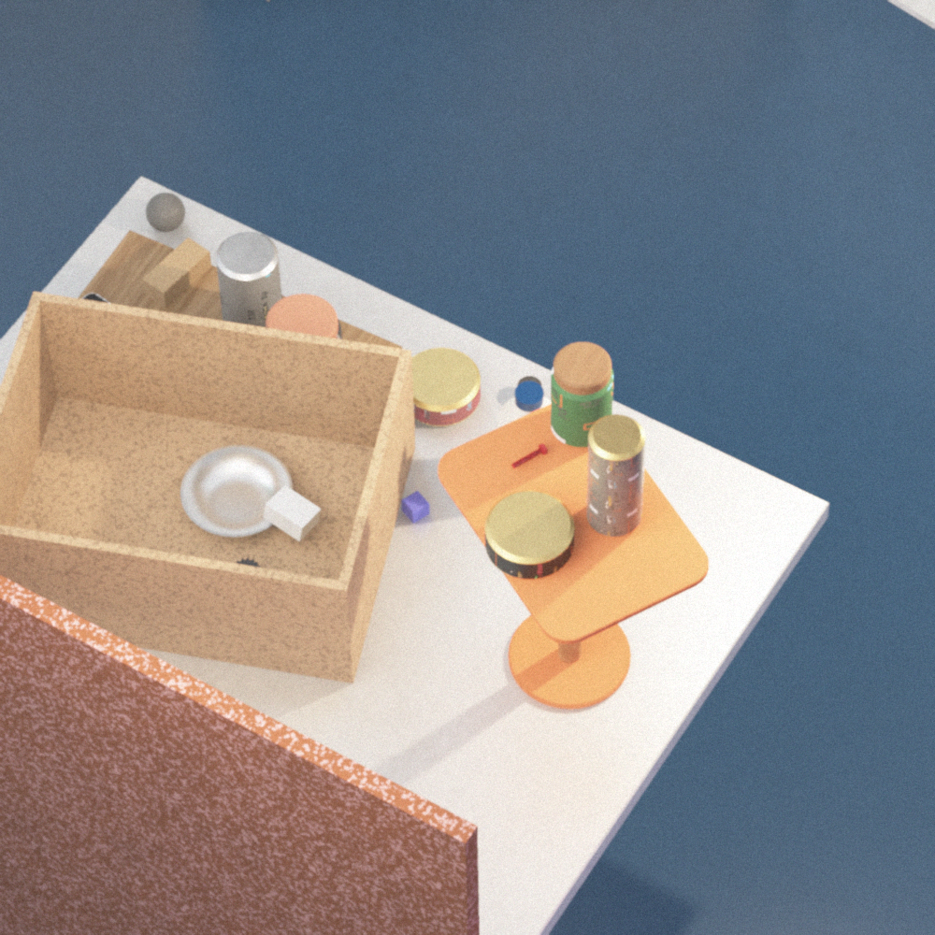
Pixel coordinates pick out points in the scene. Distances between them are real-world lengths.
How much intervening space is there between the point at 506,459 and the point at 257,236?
0.489 meters

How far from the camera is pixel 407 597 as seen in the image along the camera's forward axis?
12.260 feet

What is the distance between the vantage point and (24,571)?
363.1 cm

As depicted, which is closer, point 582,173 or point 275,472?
point 275,472

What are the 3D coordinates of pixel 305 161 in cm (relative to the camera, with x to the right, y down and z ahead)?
(-22.1, -41.8, 495.7)

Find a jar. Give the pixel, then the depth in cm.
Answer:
(580, 392), 345.4 cm

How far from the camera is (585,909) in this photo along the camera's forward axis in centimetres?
428.1

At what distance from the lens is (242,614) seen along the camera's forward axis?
11.855 ft

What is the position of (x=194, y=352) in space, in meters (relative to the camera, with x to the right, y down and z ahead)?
(-0.283, -0.119, 3.772)

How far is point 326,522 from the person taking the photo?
12.432 ft

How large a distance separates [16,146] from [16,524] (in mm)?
1295

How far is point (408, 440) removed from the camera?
378.7cm

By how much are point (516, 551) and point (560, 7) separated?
184.9 centimetres

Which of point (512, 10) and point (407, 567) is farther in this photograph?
point (512, 10)

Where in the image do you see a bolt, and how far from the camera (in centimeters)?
(531, 455), 351.5 centimeters

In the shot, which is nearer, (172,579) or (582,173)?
(172,579)

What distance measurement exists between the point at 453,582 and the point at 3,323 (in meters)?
1.250

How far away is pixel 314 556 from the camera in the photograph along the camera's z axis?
376.4cm

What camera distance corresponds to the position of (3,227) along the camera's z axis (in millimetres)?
4895
